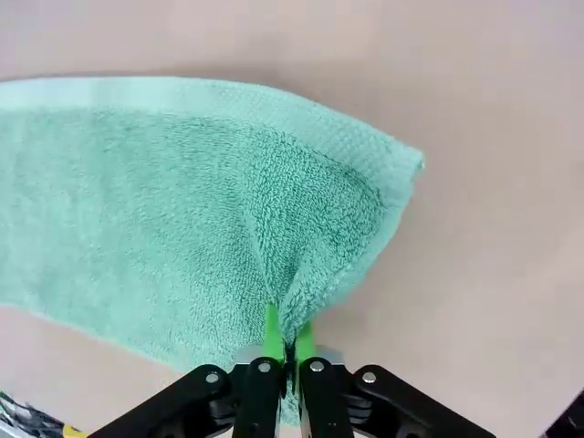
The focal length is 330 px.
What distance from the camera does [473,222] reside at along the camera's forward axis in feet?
0.573

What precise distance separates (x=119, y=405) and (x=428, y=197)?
1.035 feet

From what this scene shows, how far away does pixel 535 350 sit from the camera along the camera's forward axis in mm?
221

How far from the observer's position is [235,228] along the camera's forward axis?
146 millimetres

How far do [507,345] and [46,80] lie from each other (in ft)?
1.217

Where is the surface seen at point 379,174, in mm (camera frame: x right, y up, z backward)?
(30, 18, -113)

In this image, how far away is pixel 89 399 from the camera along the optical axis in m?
0.254

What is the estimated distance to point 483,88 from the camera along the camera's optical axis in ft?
0.473

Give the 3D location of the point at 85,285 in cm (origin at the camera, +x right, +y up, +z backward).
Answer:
(-12.7, -3.7, -17.3)

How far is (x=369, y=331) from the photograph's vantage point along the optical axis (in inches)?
8.11

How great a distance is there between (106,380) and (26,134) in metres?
0.216

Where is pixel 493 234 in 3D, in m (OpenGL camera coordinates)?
(0.123, -0.006, -0.178)

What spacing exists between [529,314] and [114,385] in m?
0.353

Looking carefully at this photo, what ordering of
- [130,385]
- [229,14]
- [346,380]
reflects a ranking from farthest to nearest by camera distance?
1. [130,385]
2. [229,14]
3. [346,380]

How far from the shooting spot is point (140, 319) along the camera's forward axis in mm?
176

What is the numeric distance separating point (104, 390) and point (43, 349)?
2.81 inches

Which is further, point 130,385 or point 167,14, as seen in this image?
point 130,385

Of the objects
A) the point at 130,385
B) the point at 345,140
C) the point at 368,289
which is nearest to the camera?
the point at 345,140

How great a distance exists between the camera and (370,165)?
113 millimetres

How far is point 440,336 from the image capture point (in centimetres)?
20.9

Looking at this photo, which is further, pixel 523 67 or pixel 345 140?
pixel 523 67

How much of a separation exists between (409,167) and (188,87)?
3.95 inches
